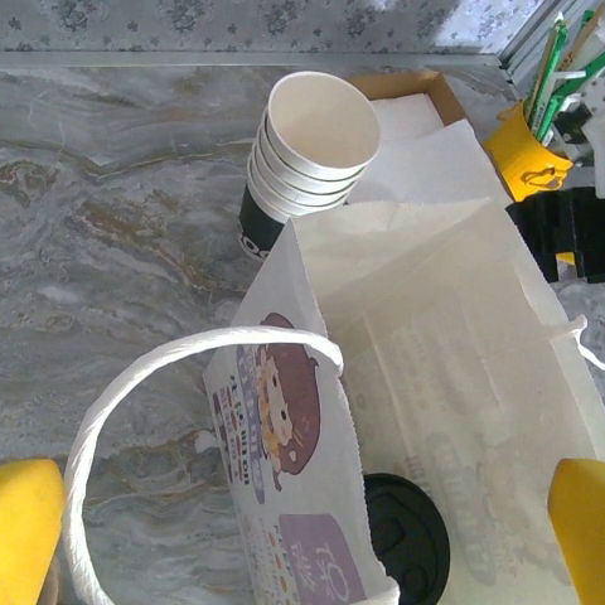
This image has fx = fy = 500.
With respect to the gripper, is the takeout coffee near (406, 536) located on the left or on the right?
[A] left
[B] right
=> B
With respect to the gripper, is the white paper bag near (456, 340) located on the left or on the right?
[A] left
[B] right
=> B
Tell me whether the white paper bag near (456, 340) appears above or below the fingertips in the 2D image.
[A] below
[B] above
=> B
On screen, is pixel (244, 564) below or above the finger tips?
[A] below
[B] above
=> A
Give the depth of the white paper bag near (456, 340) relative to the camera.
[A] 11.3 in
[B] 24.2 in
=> A
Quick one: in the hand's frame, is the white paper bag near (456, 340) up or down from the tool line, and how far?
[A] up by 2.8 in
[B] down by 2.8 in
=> B
